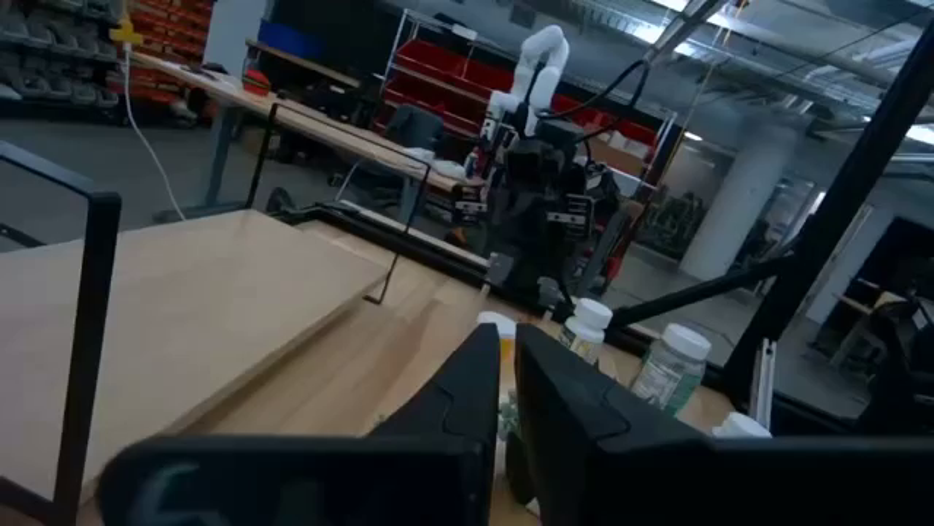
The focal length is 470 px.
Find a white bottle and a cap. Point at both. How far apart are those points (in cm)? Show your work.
White bottle: at (581, 335), depth ≈ 57.1 cm
Cap: at (679, 336), depth ≈ 52.5 cm
Offset across the image ≈ 9.9 cm
Depth offset = 57.1 - 52.5 = 4.6 cm
Total distance = √(offset across the image² + depth offset²) = √(9.9² + 4.6²) = 10.9 cm
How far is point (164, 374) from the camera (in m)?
0.28
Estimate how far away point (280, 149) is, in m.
4.19
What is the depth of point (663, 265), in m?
4.78
